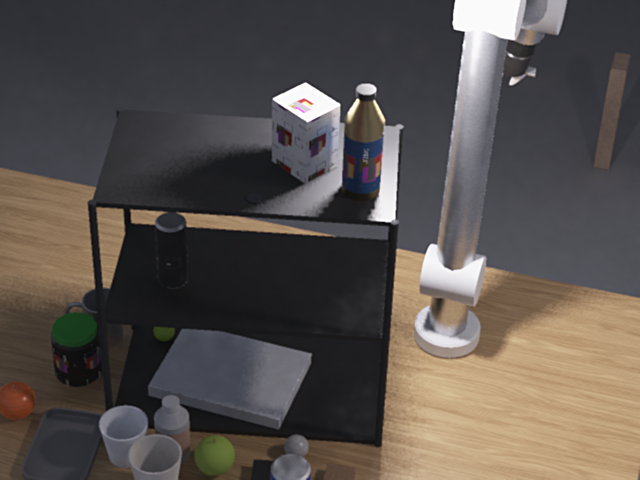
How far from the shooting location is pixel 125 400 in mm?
2777

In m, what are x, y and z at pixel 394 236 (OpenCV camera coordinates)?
(0.118, -0.006, 2.409)

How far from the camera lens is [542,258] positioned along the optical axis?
4137 millimetres

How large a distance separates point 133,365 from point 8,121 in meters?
1.911

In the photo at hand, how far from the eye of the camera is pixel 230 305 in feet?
8.564

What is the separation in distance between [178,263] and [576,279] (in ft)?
5.708

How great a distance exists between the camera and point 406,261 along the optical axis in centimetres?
311.9

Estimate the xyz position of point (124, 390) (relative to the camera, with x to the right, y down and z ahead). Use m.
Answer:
(-0.359, 0.277, 2.796)

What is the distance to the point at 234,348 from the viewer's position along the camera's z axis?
285.3 cm

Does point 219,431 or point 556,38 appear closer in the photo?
point 219,431

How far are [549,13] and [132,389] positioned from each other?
1024mm

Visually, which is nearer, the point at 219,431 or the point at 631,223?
the point at 219,431

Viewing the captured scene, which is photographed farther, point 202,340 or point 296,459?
point 202,340

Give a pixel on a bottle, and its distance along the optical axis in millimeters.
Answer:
(174, 424), 2615 millimeters

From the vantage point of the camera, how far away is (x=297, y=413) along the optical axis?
2763 millimetres

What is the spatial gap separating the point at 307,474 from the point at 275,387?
303 mm

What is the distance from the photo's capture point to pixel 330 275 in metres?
2.678

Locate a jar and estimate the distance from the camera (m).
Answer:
[76,349], 2.749 m

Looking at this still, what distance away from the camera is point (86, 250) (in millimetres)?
3119
